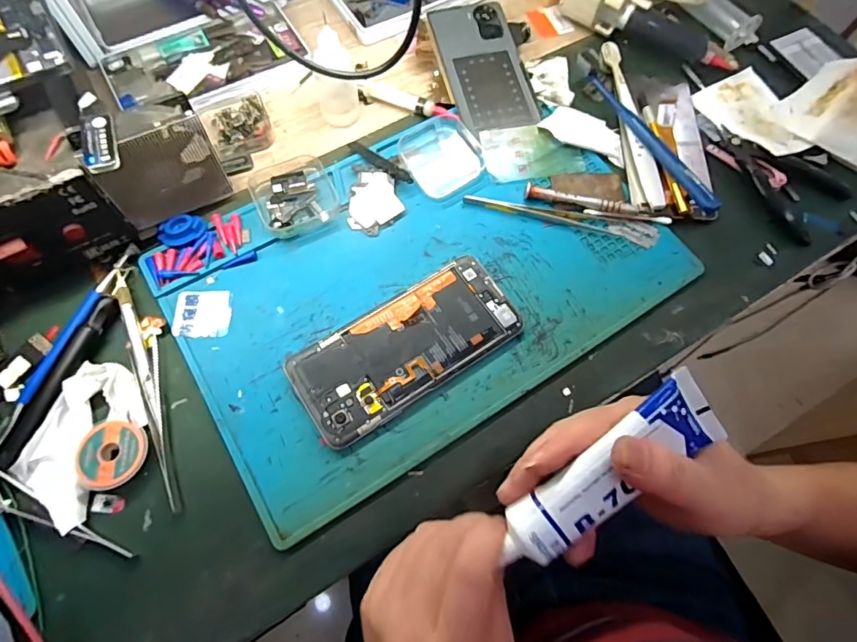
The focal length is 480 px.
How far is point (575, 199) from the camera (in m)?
0.40
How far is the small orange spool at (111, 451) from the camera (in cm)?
31.4
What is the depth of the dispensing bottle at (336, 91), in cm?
40.6
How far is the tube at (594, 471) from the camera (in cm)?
23.3
